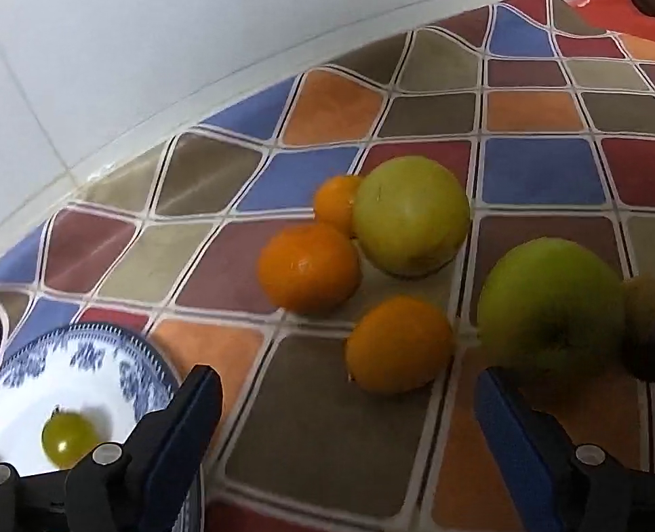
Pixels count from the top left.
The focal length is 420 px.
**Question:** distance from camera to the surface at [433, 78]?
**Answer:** 32.1 centimetres

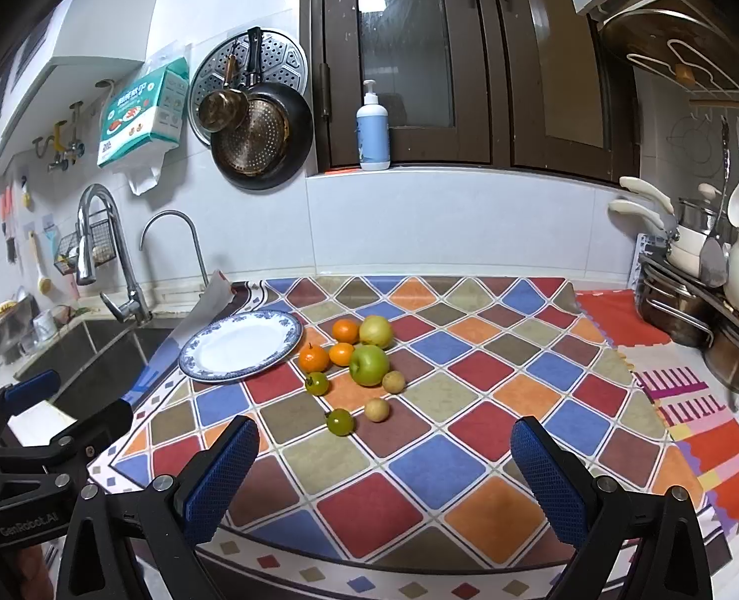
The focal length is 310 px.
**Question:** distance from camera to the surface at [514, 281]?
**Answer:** 55.4 centimetres

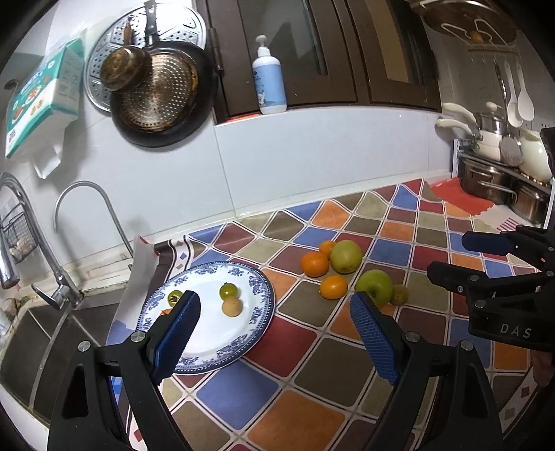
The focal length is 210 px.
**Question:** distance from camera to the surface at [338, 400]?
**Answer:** 15.3 centimetres

